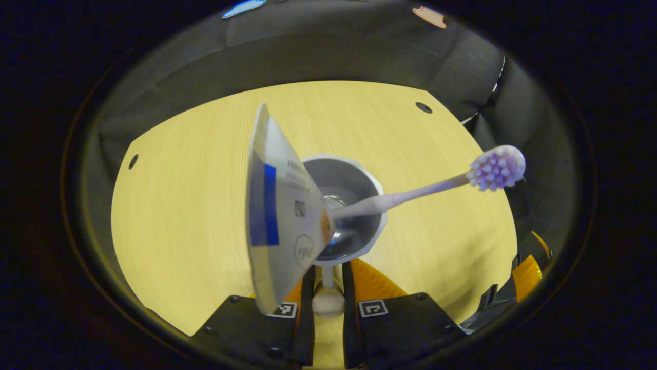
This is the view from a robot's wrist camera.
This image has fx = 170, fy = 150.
Operator: Ranking the point at (423, 106) and the point at (462, 166) by distance from the camera, which comes out farther?
Robot: The point at (423, 106)
Operator: How distant is the point at (411, 276) from the point at (423, 106)? Measure in centimetres.
Robot: 48.3 centimetres
Operator: How far is the point at (446, 221) beyond the point at (273, 215) as seen from the camera? Measure in centimetres.
Robot: 17.8 centimetres
Operator: Which is farther away in this picture, the point at (411, 276) or the point at (226, 167)?
Robot: The point at (226, 167)
Operator: Not the pixel distance, the real one: how far is the point at (273, 215) from the point at (442, 262)? Measure in centimetres.
Robot: 28.0 centimetres
Operator: How far off is the point at (442, 262) from whoever took this picture? Measure in centimetres.
Robot: 19.3 centimetres
